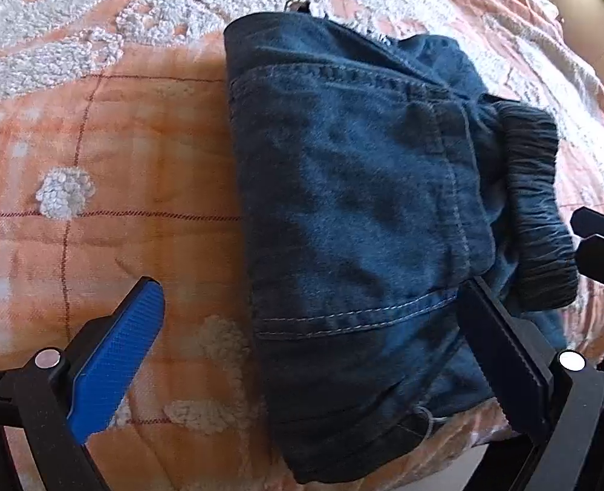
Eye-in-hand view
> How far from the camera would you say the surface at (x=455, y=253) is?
The depth is 0.127m.
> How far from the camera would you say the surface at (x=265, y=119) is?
The depth is 0.125m.
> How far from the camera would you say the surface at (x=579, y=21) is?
The depth is 1.278m.
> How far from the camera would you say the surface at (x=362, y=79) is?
The depth is 0.137m.
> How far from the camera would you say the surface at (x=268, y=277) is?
The depth is 0.117m.
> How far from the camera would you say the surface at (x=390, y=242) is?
The depth is 0.123m.
